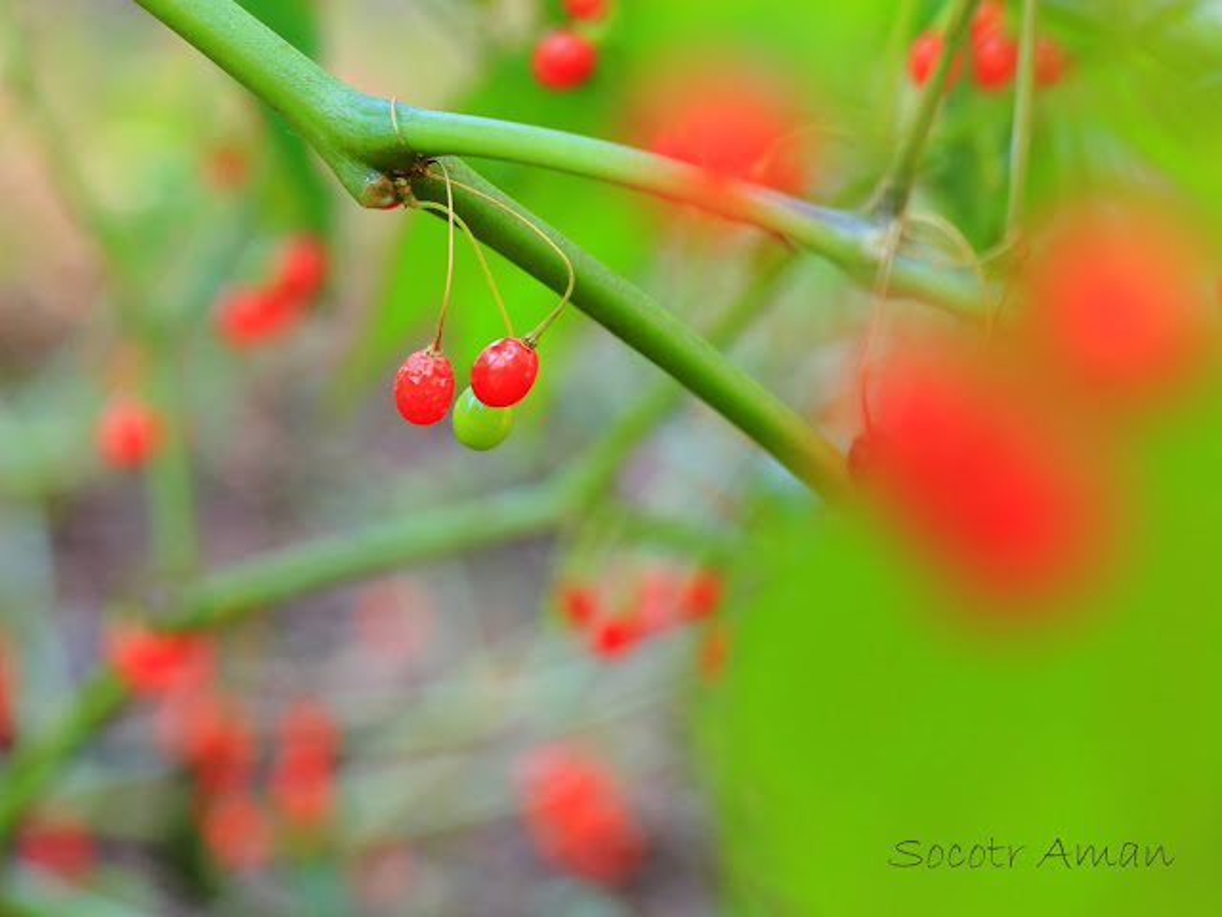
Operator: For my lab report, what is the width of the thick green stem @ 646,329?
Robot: 0.005 m
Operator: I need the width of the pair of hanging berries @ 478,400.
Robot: 0.017 m
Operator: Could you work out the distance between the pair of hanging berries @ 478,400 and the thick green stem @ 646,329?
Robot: 0.031 m
